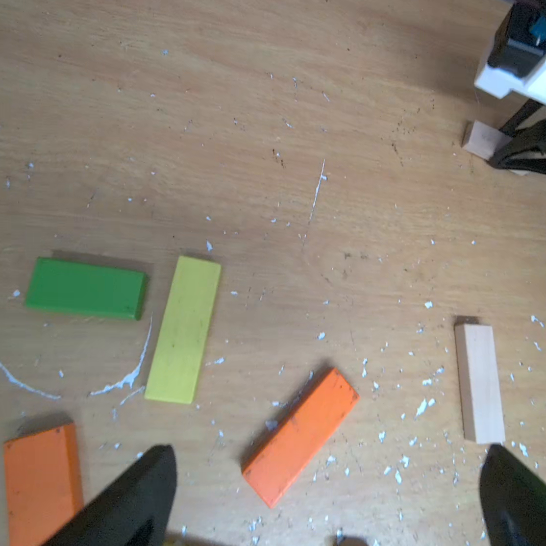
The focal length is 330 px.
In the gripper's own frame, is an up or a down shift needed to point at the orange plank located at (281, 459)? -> down
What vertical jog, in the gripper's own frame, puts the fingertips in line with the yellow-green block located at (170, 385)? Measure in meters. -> down 0.065
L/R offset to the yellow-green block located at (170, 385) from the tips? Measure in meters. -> left 0.095
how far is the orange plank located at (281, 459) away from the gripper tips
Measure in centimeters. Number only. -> 14.1
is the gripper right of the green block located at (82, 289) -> Yep.
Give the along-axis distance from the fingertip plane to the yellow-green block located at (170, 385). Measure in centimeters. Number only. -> 9.4
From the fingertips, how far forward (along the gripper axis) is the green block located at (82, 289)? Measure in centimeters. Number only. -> 11.8
